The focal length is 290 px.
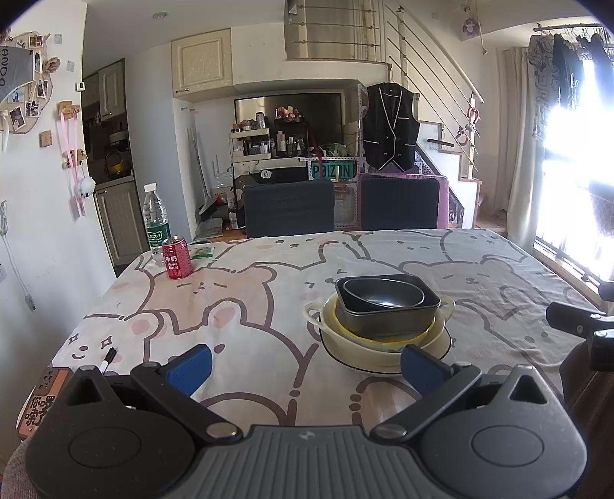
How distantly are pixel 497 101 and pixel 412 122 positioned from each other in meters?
1.561

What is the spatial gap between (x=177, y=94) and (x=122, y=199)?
102.2 centimetres

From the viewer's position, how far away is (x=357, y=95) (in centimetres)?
191.5

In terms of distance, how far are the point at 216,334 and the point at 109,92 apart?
2531mm

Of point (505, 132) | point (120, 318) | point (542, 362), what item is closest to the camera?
point (542, 362)

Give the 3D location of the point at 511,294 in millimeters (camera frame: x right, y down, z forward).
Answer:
(459, 31, 520)

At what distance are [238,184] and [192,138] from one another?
67.5cm

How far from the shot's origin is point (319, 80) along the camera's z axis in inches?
71.03

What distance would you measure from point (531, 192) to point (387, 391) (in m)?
3.041

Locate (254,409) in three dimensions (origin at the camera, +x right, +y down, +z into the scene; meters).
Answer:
(-0.065, 0.165, 0.336)

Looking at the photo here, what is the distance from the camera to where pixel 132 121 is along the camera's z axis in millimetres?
1754

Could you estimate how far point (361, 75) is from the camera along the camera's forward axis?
1752 mm

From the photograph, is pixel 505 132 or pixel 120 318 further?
pixel 505 132

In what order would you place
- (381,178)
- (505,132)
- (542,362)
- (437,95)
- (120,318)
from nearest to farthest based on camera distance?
(542,362) → (120,318) → (381,178) → (437,95) → (505,132)

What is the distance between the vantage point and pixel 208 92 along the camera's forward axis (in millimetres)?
1820

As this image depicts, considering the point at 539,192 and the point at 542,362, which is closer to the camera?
the point at 542,362

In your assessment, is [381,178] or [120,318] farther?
[381,178]

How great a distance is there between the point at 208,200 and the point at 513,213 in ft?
10.175

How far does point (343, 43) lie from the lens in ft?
5.946

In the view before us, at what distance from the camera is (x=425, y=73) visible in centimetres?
176.4

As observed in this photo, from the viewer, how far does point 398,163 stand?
2079 mm

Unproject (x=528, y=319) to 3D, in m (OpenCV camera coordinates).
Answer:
(0.445, 0.077, 0.443)

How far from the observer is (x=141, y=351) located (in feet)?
1.417
